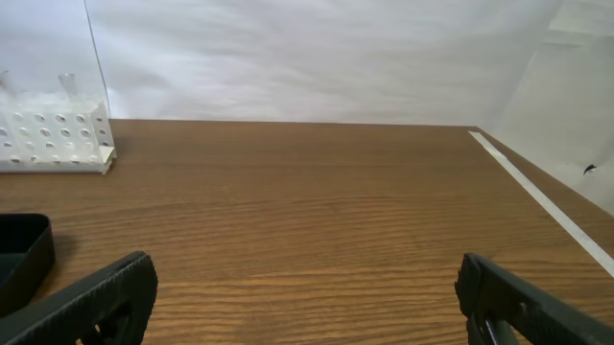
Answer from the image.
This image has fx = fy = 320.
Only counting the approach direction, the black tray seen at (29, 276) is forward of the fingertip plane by 4.3 in.
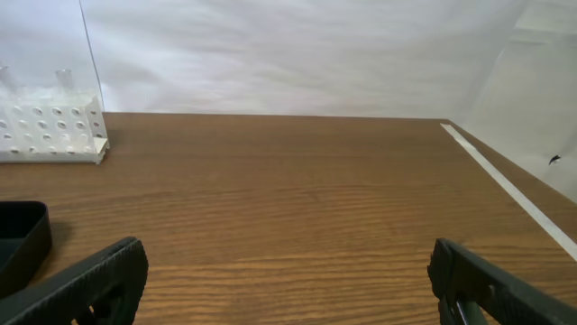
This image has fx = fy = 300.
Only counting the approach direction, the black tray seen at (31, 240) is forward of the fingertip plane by 4.7 in.
